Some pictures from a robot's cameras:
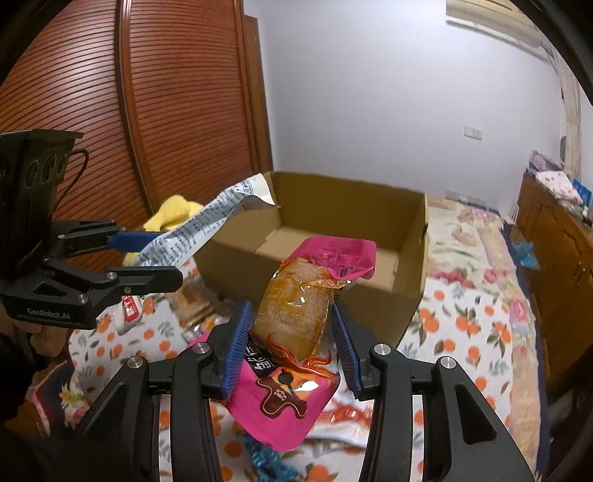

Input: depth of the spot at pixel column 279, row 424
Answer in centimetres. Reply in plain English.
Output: It's 7.1 centimetres away.
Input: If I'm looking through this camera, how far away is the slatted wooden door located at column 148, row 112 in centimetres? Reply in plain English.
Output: It's 64.1 centimetres away.
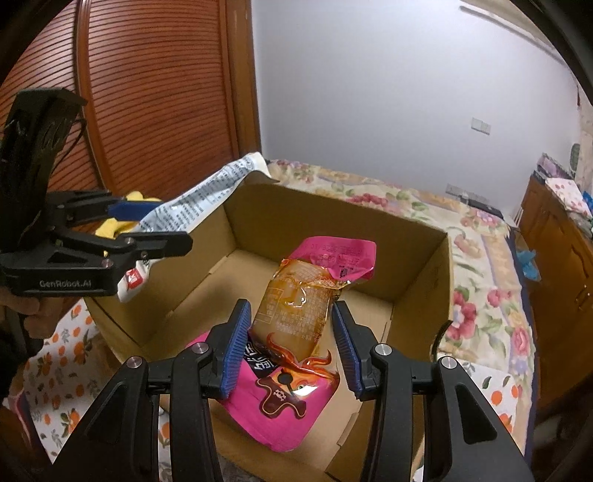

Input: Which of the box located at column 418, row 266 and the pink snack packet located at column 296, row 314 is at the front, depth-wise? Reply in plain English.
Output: The pink snack packet sits closer.
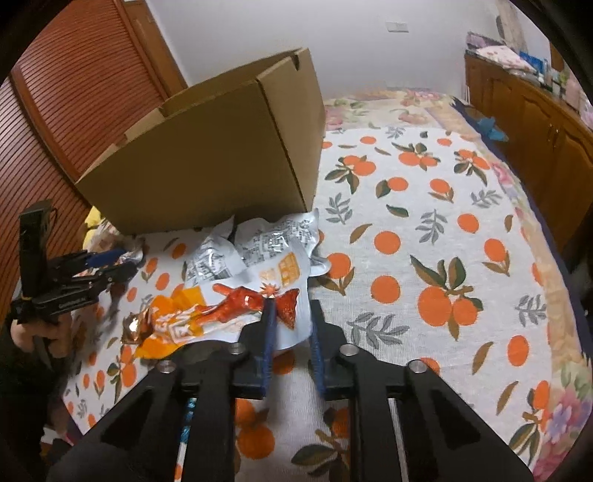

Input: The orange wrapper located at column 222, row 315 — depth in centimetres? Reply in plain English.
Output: It's roughly 14.4 centimetres from the lens.
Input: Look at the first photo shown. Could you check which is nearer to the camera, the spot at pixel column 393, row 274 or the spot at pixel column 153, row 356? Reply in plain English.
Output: The spot at pixel column 153, row 356 is closer.
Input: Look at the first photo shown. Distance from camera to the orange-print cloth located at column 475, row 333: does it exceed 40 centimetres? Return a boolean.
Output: false
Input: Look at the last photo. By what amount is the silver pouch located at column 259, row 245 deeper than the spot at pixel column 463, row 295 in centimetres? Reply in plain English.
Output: by 5.3 centimetres
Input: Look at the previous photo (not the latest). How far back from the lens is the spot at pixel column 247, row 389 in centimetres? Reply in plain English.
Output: Around 8.3 centimetres.
